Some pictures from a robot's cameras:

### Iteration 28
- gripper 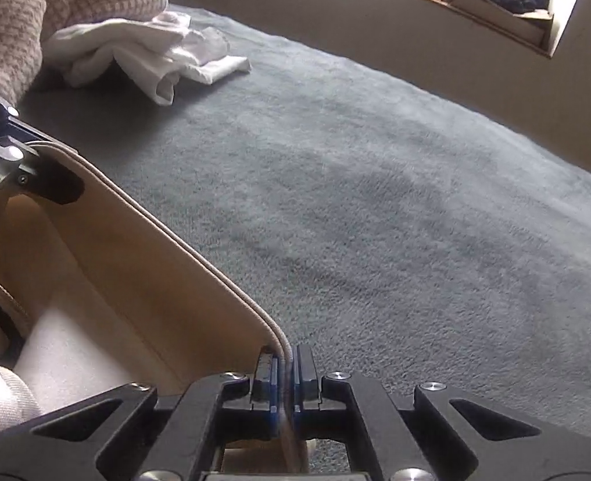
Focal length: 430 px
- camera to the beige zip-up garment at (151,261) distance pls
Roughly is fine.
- 15 centimeters
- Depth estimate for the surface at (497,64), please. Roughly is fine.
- 115 centimeters
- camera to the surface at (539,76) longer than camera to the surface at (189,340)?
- Yes

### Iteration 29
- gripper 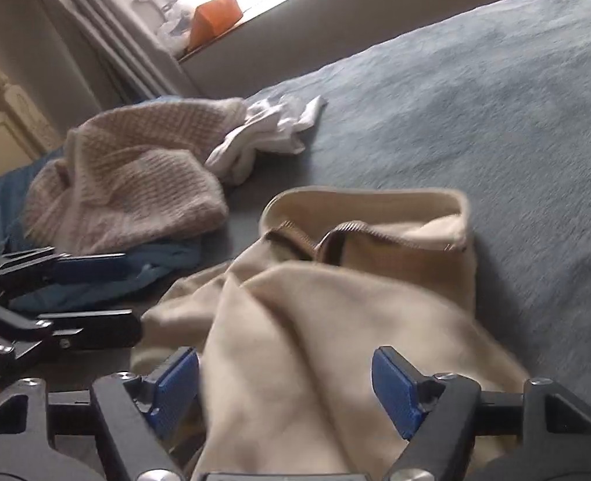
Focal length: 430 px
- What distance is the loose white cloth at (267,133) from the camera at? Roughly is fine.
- 60 centimeters
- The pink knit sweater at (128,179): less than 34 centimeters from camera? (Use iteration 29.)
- No
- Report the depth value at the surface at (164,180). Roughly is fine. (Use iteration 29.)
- 59 centimeters
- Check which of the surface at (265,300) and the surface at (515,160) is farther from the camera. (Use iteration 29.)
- The surface at (515,160)
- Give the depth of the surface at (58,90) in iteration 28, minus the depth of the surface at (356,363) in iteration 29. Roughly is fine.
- 15 centimeters
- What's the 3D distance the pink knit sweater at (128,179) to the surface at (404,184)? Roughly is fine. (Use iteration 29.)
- 40 centimeters
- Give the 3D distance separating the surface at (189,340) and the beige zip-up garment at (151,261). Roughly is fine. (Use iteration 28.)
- 3 centimeters
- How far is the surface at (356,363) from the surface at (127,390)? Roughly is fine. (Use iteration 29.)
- 15 centimeters
